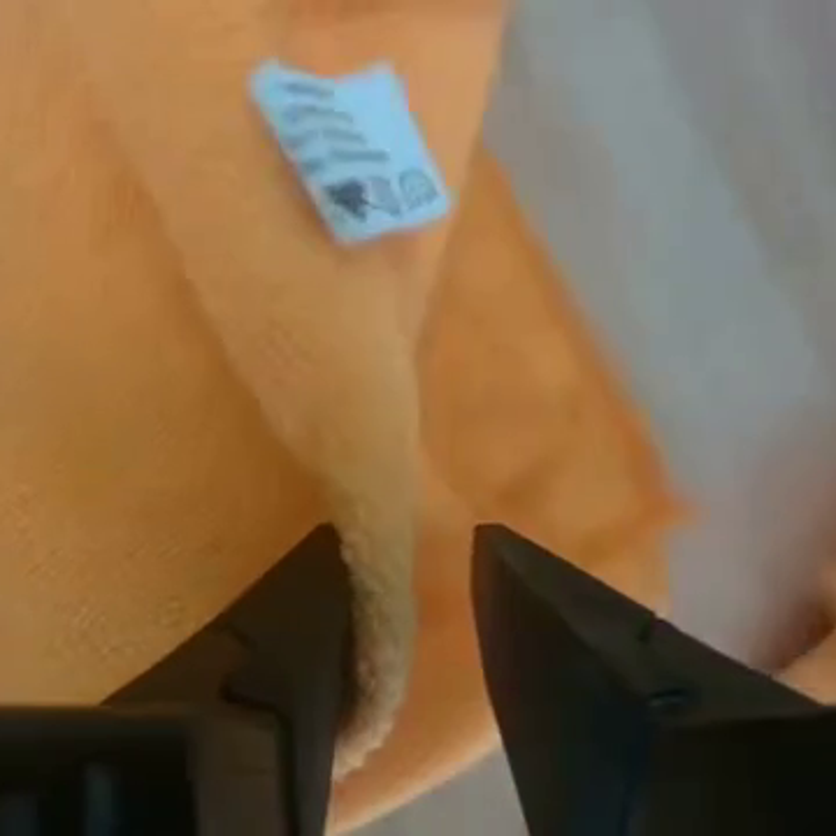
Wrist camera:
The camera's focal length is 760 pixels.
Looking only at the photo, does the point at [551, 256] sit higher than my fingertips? Yes
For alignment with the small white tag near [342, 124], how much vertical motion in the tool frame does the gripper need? 58mm up
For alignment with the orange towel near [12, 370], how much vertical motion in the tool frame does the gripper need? 20mm up
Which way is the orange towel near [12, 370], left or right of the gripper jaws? Left
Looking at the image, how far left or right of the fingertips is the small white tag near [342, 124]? 10mm to the left
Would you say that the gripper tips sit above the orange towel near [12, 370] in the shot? No
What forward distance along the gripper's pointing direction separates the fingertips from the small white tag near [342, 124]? ~23mm
